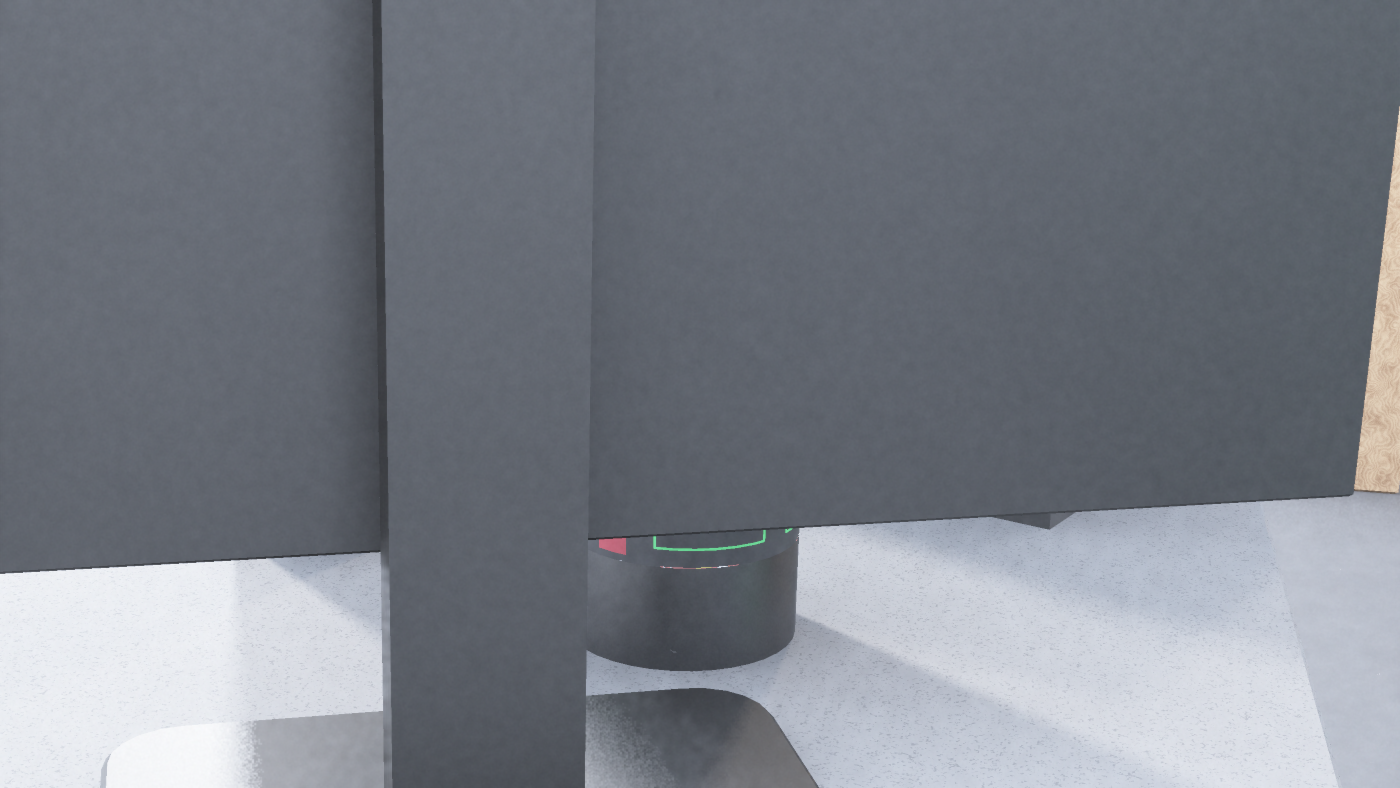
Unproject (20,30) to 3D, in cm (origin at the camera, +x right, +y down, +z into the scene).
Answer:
(-17.4, -9.3, 54.2)

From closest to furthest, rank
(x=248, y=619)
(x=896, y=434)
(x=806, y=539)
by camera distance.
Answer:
(x=896, y=434), (x=248, y=619), (x=806, y=539)

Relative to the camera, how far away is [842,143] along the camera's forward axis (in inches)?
23.74

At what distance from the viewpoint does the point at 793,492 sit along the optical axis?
630 millimetres

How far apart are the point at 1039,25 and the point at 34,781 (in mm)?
391

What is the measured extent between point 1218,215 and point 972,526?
320 mm

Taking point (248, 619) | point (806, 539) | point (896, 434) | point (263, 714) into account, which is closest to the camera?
point (896, 434)

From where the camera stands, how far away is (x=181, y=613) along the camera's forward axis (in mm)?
815

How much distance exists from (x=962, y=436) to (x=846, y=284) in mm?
62

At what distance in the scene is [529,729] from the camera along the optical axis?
1.972 ft

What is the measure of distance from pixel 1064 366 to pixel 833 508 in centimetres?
8.2

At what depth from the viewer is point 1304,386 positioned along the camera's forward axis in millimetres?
661

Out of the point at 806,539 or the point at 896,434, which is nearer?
the point at 896,434

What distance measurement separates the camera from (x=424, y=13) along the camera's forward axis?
539 mm

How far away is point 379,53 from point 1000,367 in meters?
0.21

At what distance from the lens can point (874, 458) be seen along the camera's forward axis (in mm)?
633

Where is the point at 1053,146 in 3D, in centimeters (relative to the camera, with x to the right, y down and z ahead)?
(10.3, -7.2, 61.9)

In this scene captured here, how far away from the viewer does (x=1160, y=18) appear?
616 millimetres

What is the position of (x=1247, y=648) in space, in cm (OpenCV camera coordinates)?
(20.9, 9.7, 81.0)

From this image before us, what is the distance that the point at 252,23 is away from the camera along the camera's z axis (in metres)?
0.56

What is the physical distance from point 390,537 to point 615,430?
75 millimetres

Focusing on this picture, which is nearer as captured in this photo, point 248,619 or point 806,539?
point 248,619
